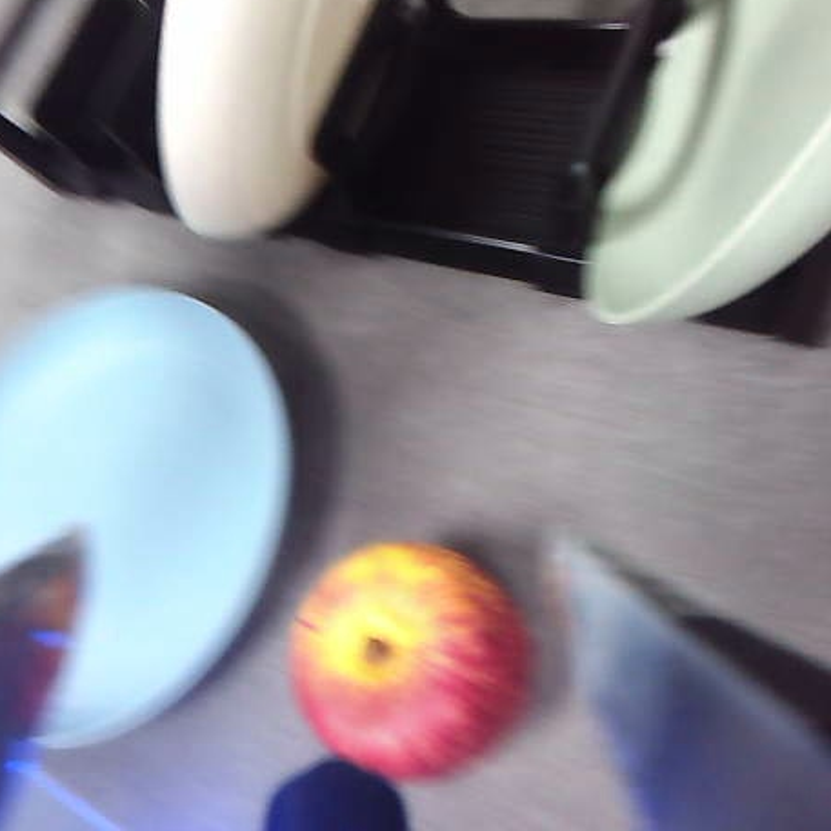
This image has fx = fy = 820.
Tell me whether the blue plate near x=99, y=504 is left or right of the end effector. Left
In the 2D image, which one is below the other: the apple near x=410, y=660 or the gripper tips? The apple near x=410, y=660
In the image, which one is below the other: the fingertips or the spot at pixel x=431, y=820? The spot at pixel x=431, y=820
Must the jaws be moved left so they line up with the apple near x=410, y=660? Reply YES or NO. NO
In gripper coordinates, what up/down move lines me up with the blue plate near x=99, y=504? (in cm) Down by 11 centimeters
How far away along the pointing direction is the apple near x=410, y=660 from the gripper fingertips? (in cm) 8 centimeters
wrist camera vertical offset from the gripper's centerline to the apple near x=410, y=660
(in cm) Down by 9 centimeters
